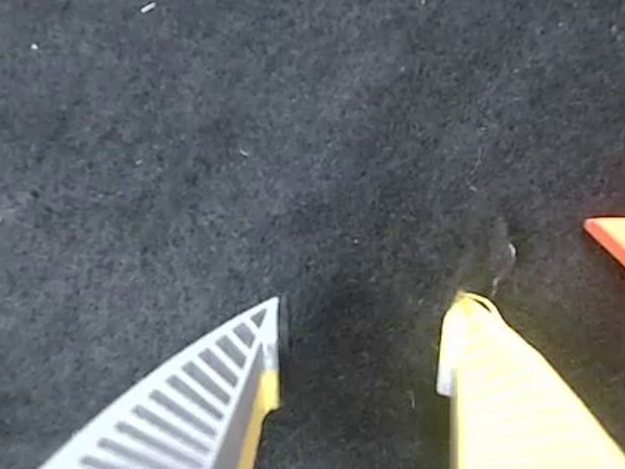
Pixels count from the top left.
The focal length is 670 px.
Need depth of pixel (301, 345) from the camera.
Approximately 13.6 centimeters
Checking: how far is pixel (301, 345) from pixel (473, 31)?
Approximately 7.1 centimeters
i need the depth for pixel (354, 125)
Approximately 13.3 centimeters
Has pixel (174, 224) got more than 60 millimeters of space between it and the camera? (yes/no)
Yes
